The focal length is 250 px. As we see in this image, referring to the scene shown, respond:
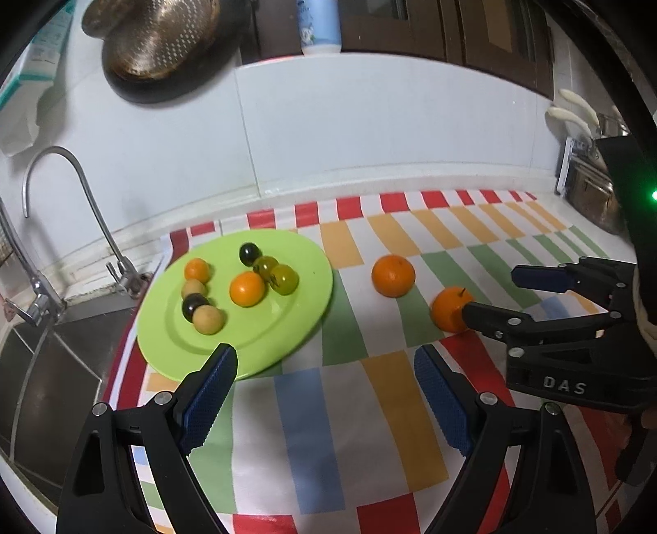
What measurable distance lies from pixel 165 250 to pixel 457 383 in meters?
0.42

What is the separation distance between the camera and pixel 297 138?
318 millimetres

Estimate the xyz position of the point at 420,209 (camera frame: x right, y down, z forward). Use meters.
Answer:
(0.149, -0.109, 0.365)

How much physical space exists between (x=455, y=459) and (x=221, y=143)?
0.43 meters

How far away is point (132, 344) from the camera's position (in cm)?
21.7

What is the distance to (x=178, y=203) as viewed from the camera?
339 mm

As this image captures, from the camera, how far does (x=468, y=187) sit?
1.283 feet

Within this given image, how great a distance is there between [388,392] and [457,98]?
440 mm

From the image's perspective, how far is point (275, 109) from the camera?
28.5 centimetres

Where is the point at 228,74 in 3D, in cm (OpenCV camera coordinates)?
(-13.0, -27.3, 23.6)

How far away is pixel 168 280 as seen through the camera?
0.27 meters

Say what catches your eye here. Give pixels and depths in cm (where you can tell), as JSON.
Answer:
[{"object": "white bottle", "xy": [320, 24]}, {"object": "metal colander", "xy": [156, 37]}, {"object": "lime green plate", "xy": [164, 349], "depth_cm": 19.2}, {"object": "knife rack", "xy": [582, 173]}, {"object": "steel sink", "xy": [49, 362]}, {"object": "stalk", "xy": [462, 292], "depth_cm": 18.3}]

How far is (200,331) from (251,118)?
0.918 feet

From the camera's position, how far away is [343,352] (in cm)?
19.6

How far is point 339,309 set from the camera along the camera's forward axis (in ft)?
0.76

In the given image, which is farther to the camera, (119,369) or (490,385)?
(119,369)

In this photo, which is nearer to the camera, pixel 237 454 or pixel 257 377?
pixel 237 454

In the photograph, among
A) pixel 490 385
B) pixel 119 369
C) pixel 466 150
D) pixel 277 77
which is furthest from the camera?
pixel 466 150
